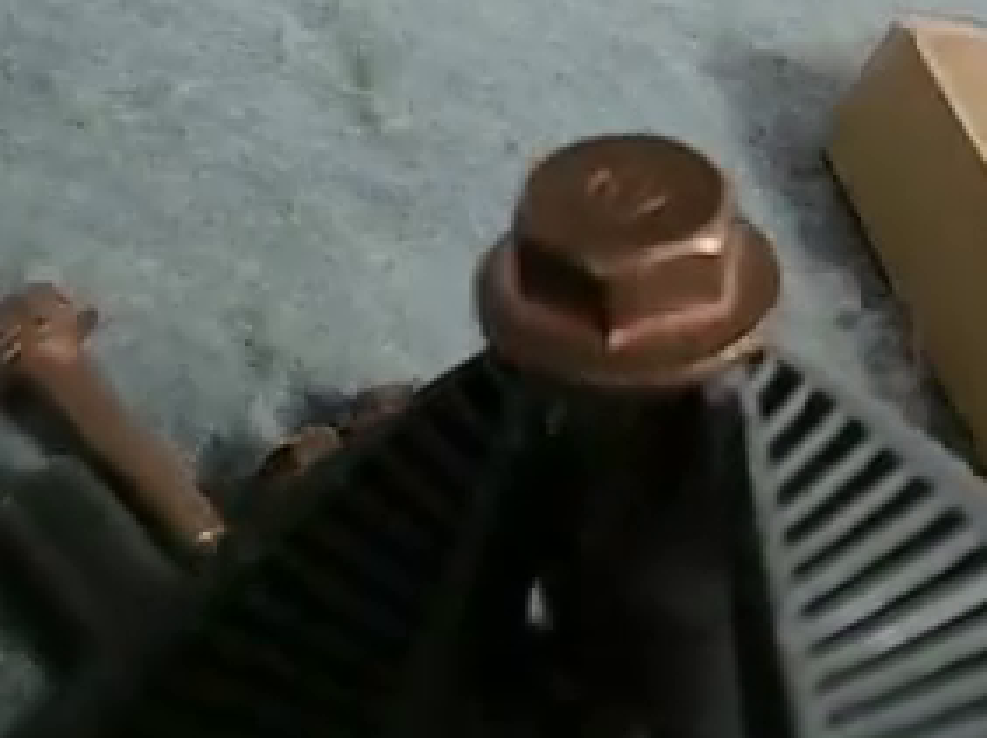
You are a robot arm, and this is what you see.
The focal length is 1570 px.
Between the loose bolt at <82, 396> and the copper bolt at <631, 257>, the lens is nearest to the copper bolt.
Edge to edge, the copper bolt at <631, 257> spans 0.02 meters.
